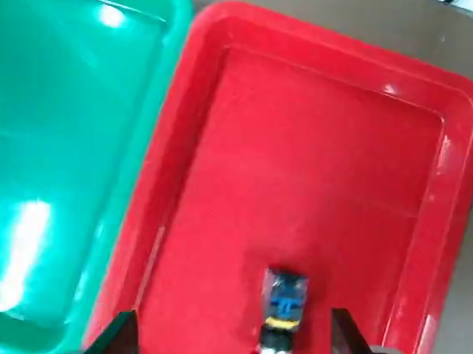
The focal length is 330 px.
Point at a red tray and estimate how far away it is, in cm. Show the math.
Pixel: (313, 149)
Opposite edges: (137, 185), (446, 286)
Apparent size = sqrt((446 - 137)^2 + (286 - 185)^2) = 325 px
Real size: about 26.2 cm
Distance = focal length * real size / apparent size = 330 * 26.2 / 325 = 26.6 cm
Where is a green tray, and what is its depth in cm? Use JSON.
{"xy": [78, 65], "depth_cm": 28.7}
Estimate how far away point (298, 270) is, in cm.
28.7
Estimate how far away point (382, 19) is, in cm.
30.9
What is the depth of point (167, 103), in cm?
26.0
